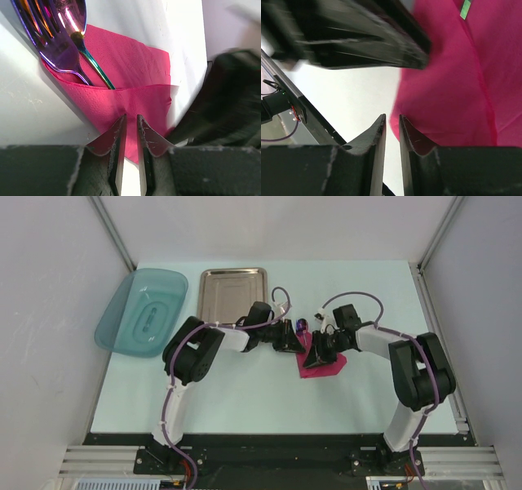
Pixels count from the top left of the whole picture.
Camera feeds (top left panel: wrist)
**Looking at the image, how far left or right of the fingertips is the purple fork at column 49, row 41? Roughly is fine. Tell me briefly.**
2 inches to the left, roughly.

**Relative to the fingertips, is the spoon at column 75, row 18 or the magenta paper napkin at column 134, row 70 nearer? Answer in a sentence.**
I'd say the magenta paper napkin.

